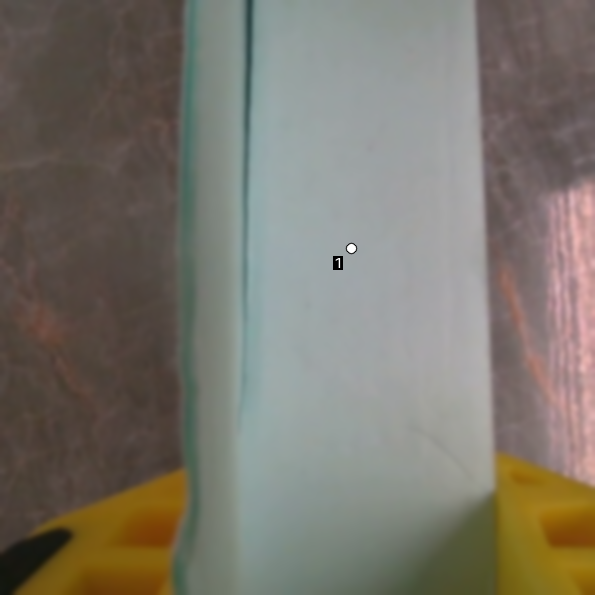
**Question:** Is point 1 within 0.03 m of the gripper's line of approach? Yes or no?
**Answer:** No.

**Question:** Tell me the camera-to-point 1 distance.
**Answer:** 0.077 m.

